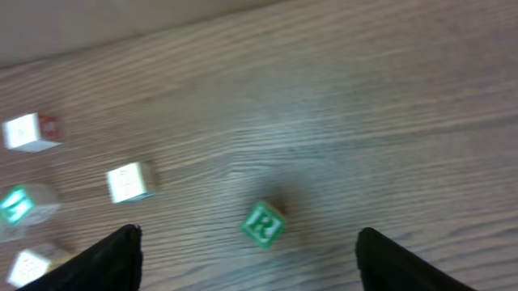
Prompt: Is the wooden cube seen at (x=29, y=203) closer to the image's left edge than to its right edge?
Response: yes

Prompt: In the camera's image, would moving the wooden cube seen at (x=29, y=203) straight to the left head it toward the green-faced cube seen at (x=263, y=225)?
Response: no

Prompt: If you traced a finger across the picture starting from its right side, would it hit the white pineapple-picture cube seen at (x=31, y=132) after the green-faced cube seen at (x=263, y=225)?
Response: yes

